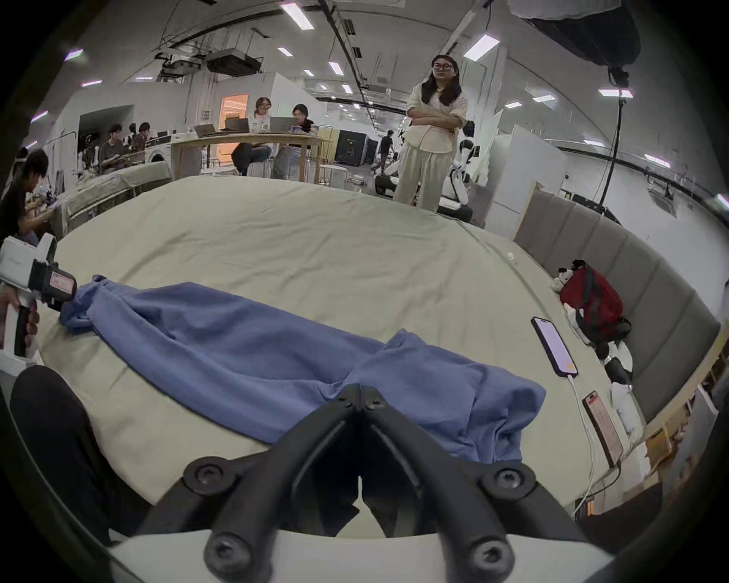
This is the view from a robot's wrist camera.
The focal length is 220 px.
Along the viewing direction, how far away is the surface at (540,373) in centimetres? No need to be exact. Don't use digits. Answer: Twenty-seven centimetres.
I wonder if the surface at (242,238) is further away from the camera than the surface at (280,111). True or false? Answer: False.
For this image, determine the depth of the surface at (190,279). Answer in centimetres. No need to be exact. Don't use digits. Answer: Twenty-seven centimetres.
Which has more distance from the camera: the surface at (512,325) or the surface at (517,203)? Answer: The surface at (517,203).
